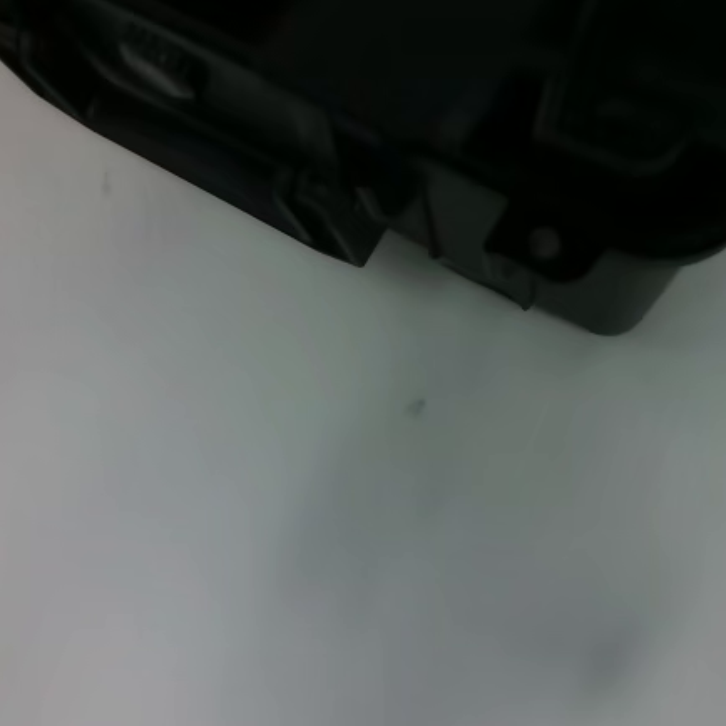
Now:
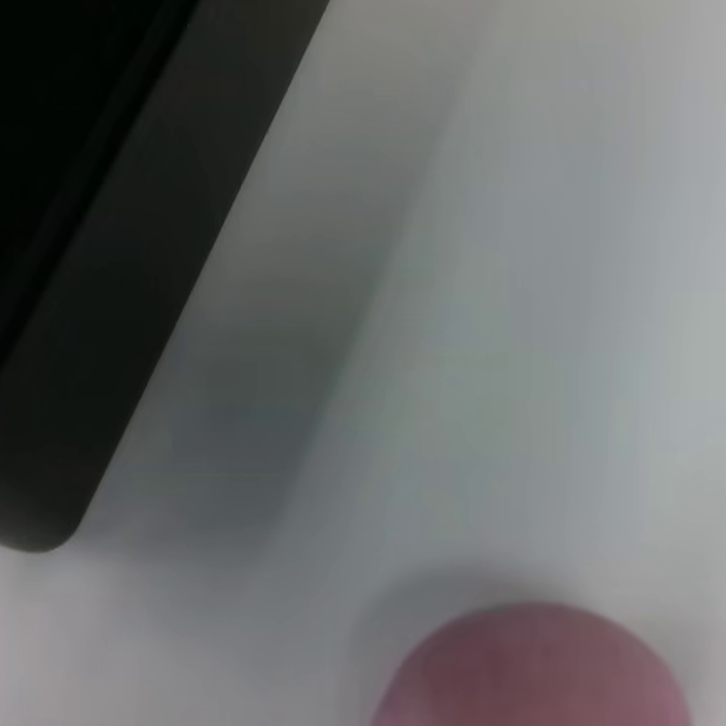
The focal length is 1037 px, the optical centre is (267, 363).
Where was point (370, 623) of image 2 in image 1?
out of view
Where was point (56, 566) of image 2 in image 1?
[602, 352]
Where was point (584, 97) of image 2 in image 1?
out of view
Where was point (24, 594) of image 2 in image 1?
[575, 369]
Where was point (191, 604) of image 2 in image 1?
[708, 398]
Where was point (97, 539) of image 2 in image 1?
[637, 337]
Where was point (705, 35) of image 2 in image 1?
out of view
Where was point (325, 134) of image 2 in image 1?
out of view
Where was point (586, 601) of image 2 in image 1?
out of view
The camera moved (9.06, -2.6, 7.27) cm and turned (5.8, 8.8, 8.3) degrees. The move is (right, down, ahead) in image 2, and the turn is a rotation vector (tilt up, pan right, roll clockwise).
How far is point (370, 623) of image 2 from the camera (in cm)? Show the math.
In image 1: out of view, so can't triangulate
Depth by eye ≈ 21.8 cm
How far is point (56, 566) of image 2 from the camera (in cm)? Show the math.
In image 1: (602, 352)
Lens distortion: small
Corrected for the turn = (602, 352) rotated by (-5.8, -8.8, -8.3) degrees = (437, 420)
Shift in x = 437 − 56 = 381 px
Pixels from centre = 437 − 267 = 170 px
Depth = (focal length × move right − pixels from centre × move ahead) / shift = (1037 × 9.06 − 170 × 7.27) / 381 = (9395.22 − 1235.9) / 381 = 8159.32 / 381 = 21.4 cm
